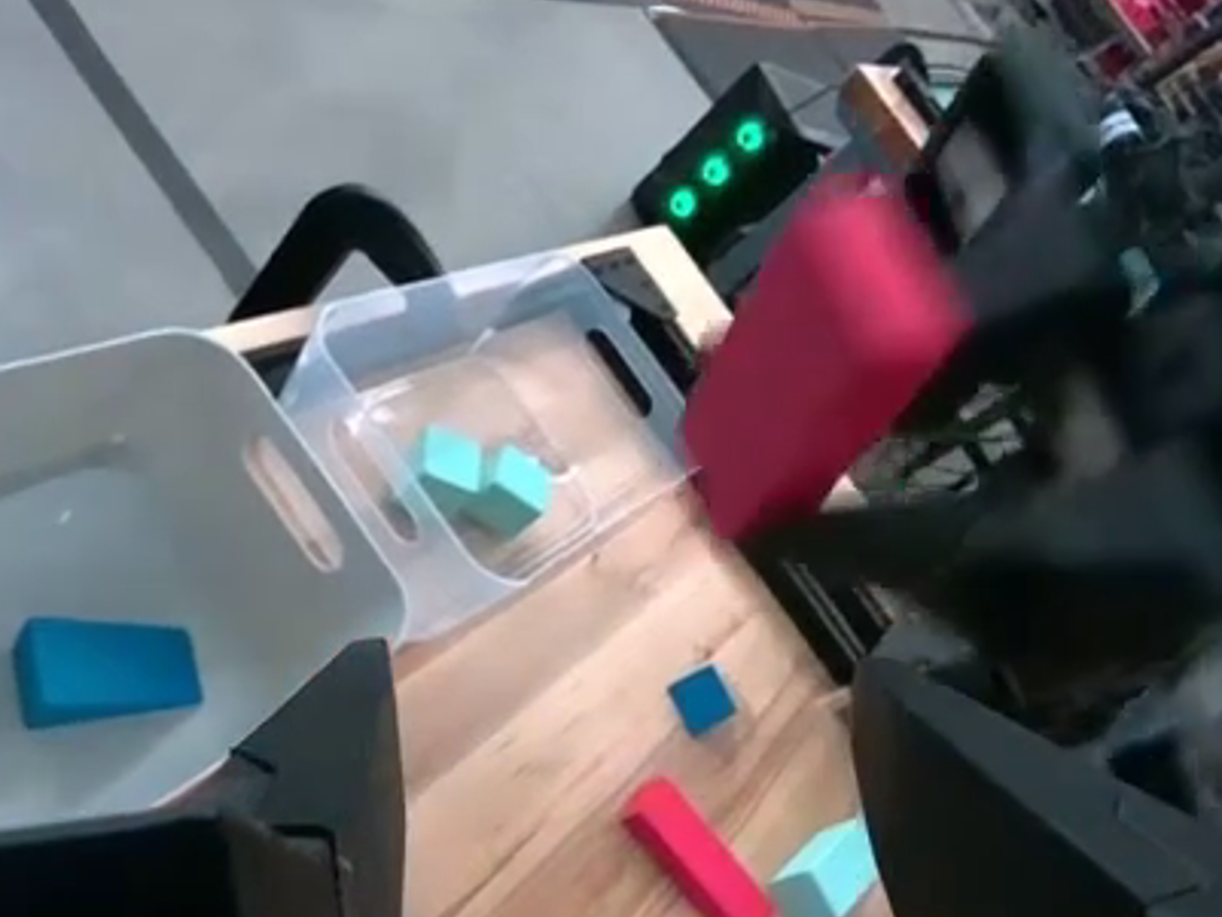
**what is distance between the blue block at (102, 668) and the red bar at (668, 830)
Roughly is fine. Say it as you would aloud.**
Ten inches

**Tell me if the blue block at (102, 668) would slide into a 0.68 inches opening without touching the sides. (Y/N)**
N

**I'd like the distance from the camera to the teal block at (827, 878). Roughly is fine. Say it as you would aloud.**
Twenty inches

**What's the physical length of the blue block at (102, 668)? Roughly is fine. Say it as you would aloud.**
Two inches

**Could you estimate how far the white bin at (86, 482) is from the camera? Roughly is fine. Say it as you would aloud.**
Fifteen inches

